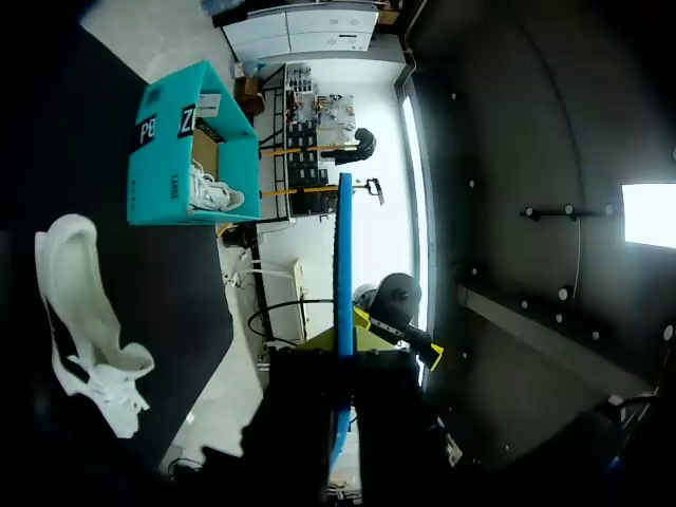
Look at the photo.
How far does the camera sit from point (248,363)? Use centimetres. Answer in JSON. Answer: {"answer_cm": 234.0}
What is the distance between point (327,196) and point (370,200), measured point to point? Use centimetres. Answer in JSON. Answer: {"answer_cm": 79.8}
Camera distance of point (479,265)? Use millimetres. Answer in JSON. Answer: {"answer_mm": 2972}
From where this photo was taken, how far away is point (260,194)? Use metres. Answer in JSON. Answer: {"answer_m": 2.284}
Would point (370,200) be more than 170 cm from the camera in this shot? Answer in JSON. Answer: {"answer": true}
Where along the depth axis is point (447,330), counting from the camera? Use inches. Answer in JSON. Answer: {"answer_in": 133.8}
